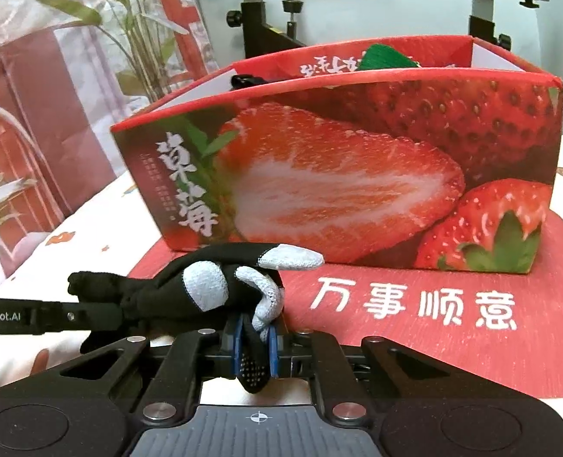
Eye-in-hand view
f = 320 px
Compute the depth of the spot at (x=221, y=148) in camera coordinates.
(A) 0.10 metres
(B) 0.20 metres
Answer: B
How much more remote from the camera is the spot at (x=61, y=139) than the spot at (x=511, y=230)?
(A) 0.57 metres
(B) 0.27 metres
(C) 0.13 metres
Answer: B
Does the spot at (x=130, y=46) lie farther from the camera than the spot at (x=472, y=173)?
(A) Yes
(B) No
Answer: A
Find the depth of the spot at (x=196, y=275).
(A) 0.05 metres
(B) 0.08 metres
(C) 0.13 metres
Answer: C
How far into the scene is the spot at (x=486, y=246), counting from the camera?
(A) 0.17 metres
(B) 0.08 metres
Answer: A
